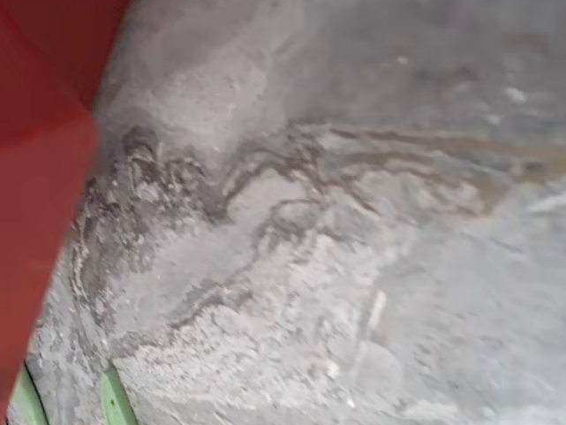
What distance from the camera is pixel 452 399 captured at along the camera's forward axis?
0.519 feet

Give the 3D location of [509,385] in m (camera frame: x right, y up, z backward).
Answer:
(0.046, -0.036, -0.148)

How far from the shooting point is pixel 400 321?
0.16 metres

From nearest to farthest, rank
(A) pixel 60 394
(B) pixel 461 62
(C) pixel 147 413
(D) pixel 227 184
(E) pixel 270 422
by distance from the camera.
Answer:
(B) pixel 461 62, (D) pixel 227 184, (E) pixel 270 422, (C) pixel 147 413, (A) pixel 60 394

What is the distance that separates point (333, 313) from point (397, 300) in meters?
0.02

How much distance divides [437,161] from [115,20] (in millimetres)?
100

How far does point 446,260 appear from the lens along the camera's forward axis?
148mm

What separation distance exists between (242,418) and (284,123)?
0.10m

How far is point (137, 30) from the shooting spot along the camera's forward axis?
0.18 meters

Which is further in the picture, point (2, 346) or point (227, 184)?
point (227, 184)

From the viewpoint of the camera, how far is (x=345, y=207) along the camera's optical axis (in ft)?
0.52

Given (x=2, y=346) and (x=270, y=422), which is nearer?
(x=2, y=346)

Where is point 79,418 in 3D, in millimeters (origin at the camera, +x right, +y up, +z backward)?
(-108, -105, -304)

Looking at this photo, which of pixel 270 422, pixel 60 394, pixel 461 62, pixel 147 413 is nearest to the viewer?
pixel 461 62

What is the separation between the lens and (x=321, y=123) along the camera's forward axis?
0.16 m

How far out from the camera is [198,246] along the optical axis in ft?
0.65

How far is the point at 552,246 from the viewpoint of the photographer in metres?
0.14

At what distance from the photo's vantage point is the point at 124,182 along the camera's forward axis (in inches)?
8.35

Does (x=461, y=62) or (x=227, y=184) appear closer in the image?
(x=461, y=62)

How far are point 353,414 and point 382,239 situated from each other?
52 mm

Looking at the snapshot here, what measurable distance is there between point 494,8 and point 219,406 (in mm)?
144

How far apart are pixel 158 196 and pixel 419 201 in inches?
3.50

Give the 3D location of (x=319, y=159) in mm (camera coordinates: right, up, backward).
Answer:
(7, 12, -160)
